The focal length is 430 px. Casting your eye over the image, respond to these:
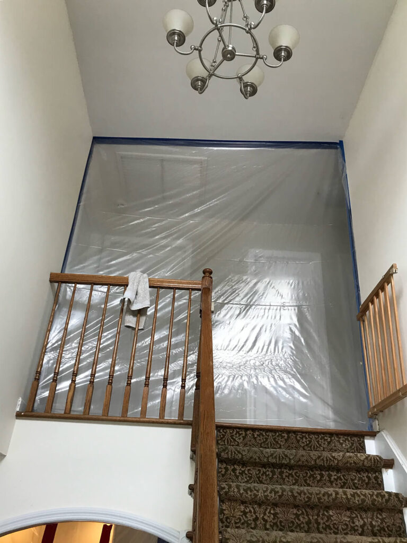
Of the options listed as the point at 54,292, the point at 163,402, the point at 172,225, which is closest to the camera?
the point at 163,402

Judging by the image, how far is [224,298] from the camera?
3.91 meters

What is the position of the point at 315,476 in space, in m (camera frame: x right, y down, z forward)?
(0.61, 1.11, 2.35)

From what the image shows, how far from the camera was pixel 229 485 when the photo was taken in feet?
7.03

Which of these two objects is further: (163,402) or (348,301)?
(348,301)

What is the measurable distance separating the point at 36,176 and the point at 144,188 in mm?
1689

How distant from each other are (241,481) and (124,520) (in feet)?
2.14

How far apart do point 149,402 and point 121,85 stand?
8.34 ft

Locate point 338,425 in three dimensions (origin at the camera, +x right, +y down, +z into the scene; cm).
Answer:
(106, 121, 340)

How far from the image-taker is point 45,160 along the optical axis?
2.83m

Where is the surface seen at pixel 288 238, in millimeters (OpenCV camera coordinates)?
(817, -315, 4180)

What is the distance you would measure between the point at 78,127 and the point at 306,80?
187cm

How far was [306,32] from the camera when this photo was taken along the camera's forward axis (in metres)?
3.09

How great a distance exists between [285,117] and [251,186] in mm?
651

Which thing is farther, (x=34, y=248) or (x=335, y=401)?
(x=335, y=401)

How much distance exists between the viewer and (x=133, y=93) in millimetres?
3607

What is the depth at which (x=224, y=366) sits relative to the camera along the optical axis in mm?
3654

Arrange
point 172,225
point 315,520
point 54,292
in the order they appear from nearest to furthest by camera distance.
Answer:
1. point 315,520
2. point 54,292
3. point 172,225

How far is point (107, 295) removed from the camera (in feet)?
9.84

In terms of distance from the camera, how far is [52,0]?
2.81 metres

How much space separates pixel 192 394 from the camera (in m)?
3.53

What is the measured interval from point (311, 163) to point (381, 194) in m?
1.23

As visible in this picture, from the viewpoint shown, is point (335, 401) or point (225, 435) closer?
point (225, 435)
